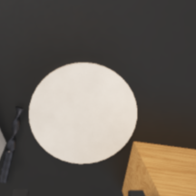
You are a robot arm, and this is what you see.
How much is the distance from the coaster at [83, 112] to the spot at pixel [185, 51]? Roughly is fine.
about 102mm
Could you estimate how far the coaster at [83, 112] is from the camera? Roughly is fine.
about 245mm
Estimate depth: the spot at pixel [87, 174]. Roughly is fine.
about 272mm
